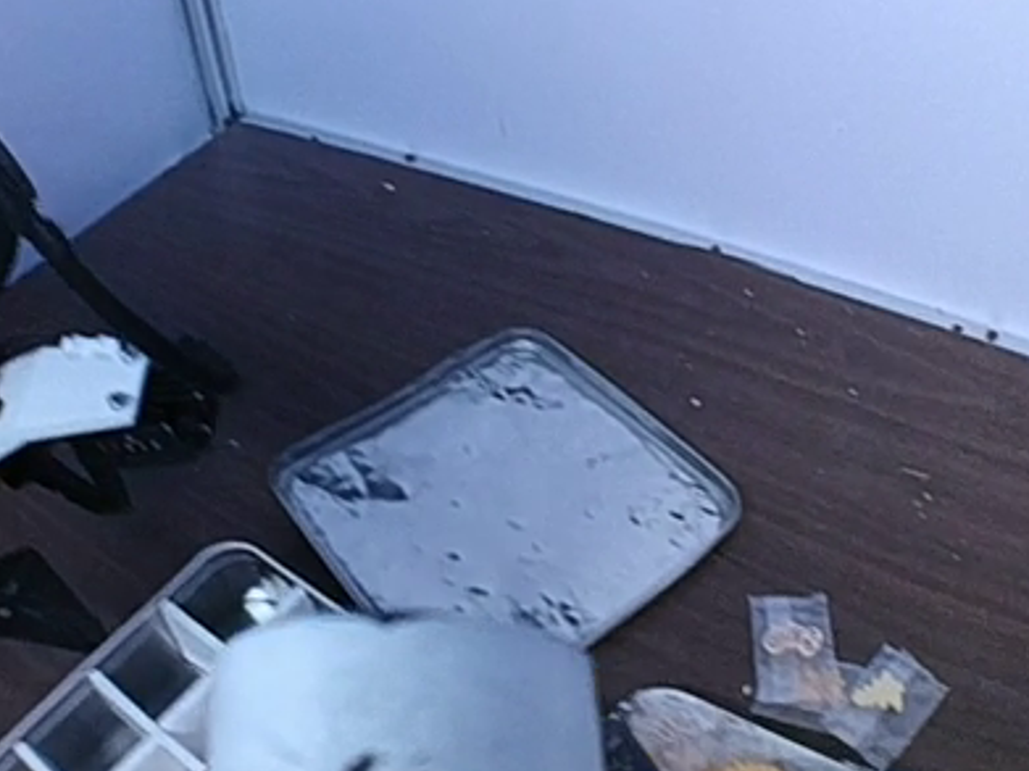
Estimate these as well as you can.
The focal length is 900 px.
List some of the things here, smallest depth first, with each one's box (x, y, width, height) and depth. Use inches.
- small clear plastic packet: [821, 645, 126, 126], 12.8 in
- small clear plastic packet: [750, 663, 113, 71], 13.1 in
- small clear plastic packet: [750, 595, 95, 118], 14.3 in
- silver metal tray: [271, 329, 471, 318], 18.2 in

